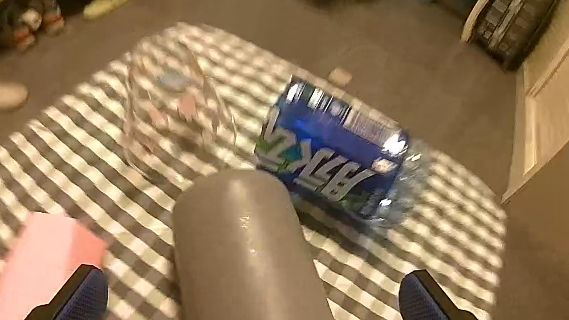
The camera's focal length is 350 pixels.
If the camera may only move in a straight line, which of the gray cup or the blue wrapper is the shorter trip to bump? Format: JSON
Answer: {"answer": "the gray cup"}
If the gray cup and the blue wrapper were towed in a line straight toward the camera, would the gray cup be in front? Format: JSON
Answer: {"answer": "yes"}
